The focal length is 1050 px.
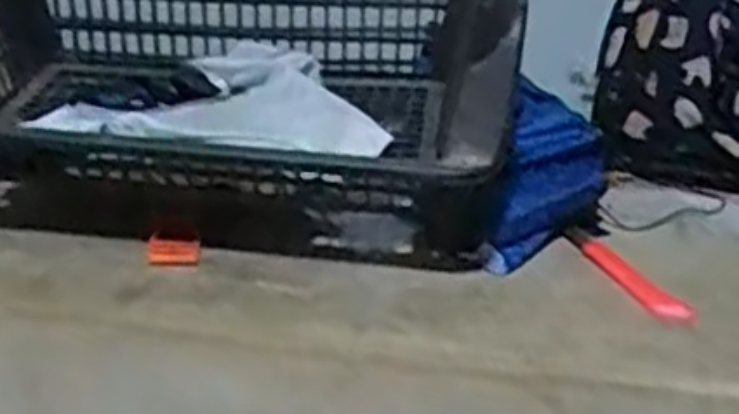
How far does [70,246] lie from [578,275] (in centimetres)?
48.4

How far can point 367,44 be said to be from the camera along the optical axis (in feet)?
4.002

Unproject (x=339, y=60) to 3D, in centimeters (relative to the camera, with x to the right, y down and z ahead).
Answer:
(-3.5, -17.0, 122.5)

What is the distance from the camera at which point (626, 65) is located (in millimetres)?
1170

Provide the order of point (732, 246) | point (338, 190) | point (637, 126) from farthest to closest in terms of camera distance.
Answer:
point (637, 126) > point (732, 246) > point (338, 190)

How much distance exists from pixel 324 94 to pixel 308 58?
0.319ft

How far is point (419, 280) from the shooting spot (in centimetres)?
97.1

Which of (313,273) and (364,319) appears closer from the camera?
(364,319)

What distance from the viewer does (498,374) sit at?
0.864 metres

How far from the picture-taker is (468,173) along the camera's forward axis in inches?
35.31

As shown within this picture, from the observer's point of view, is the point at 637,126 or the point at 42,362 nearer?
the point at 42,362

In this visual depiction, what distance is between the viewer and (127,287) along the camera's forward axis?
3.028 ft

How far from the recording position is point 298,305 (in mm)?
898

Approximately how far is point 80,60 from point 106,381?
19.96 inches

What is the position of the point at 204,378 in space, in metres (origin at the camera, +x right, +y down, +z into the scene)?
(-0.148, 0.153, 0.932)

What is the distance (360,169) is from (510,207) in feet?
0.550

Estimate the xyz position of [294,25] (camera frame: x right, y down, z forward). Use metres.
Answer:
(-0.087, -0.211, 1.220)

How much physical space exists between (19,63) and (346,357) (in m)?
0.576

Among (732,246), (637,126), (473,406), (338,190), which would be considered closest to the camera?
(473,406)

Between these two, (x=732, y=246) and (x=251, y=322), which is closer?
(x=251, y=322)

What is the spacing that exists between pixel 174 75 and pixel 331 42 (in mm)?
189

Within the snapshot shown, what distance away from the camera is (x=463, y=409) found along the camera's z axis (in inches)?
34.36

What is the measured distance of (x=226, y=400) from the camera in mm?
953
